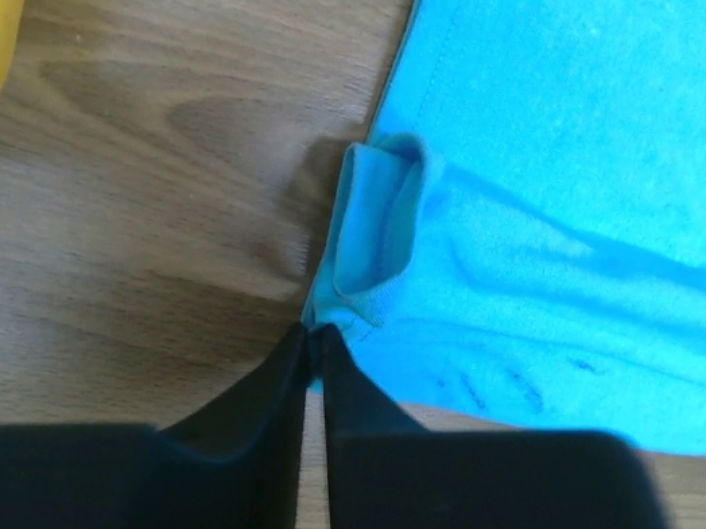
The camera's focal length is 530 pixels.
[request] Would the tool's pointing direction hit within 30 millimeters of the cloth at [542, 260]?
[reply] No
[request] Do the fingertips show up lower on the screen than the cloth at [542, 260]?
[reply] Yes
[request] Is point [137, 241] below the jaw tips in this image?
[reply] No
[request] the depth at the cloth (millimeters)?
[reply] 164 millimeters
